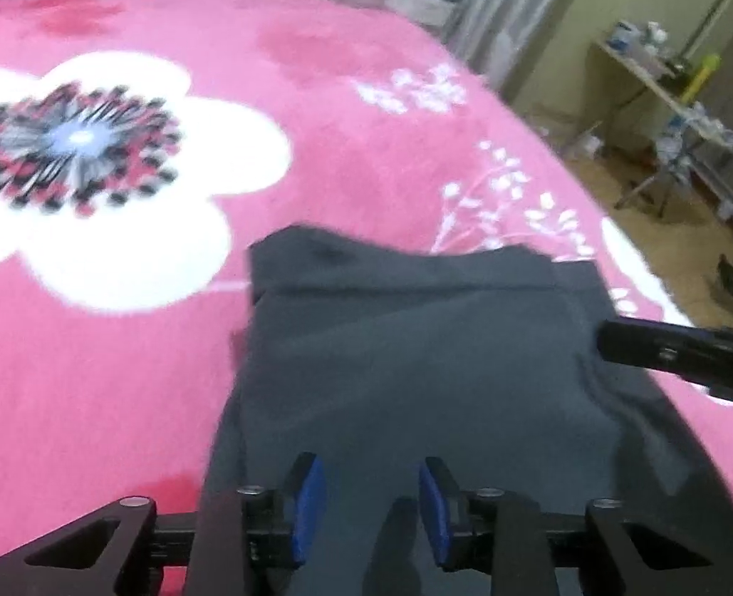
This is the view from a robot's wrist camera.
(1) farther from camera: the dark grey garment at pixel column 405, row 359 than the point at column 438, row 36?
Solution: no
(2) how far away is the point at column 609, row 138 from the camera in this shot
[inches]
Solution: roughly 82.4 in
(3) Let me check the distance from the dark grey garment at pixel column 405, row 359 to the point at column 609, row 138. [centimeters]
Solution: roughly 227.1 cm
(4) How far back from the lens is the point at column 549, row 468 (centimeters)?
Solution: roughly 17.4 cm
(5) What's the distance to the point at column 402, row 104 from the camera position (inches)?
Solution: roughly 16.9 in
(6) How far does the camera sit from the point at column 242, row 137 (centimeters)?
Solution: roughly 32.4 cm
